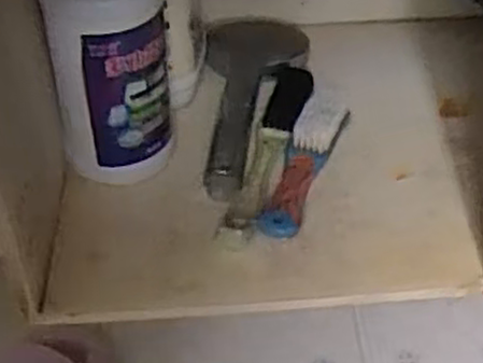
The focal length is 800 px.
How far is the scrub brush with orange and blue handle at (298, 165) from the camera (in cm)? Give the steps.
Opposite edges: (333, 96), (270, 236)
True span across the line of sight ≈ 11.9 cm
Apparent span = √((333 - 270)² + (236 - 96)²) = 154 px
Depth = focal length · true span / apparent span = 800 · 11.9 / 154 = 61.8 cm
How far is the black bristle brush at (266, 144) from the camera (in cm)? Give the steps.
Opposite edges: (297, 66), (225, 243)
True span across the line of sight ≈ 15.0 cm
Apparent span = √((297 - 225)² + (243 - 66)²) = 191 px
Depth = focal length · true span / apparent span = 800 · 15.0 / 191 = 62.8 cm
